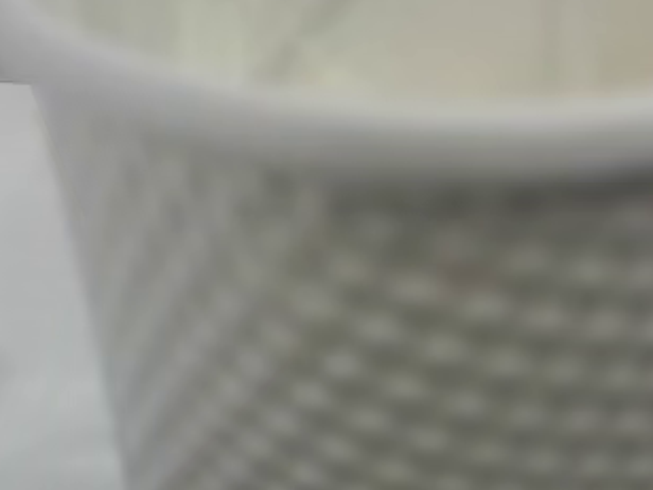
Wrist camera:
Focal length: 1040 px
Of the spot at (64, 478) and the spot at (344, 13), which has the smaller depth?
Pretty sure it's the spot at (344, 13).

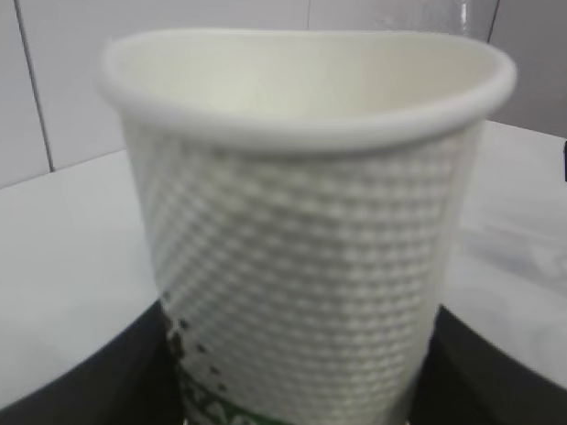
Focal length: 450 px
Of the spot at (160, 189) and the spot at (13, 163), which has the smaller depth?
Pretty sure it's the spot at (160, 189).

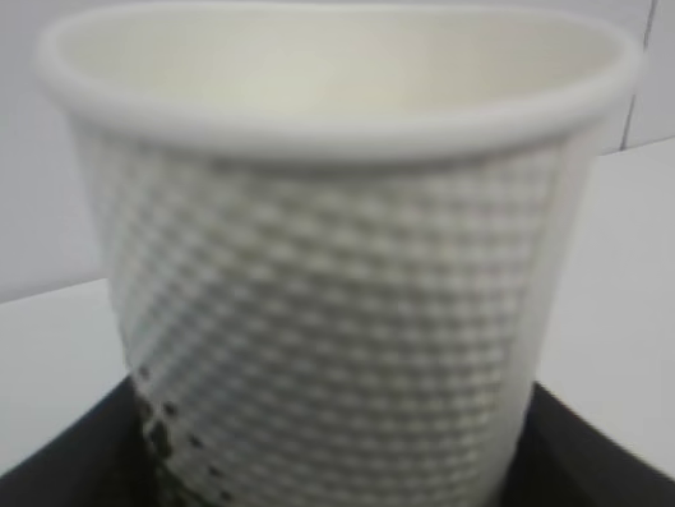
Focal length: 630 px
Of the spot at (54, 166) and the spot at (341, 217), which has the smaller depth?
Pretty sure it's the spot at (341, 217).

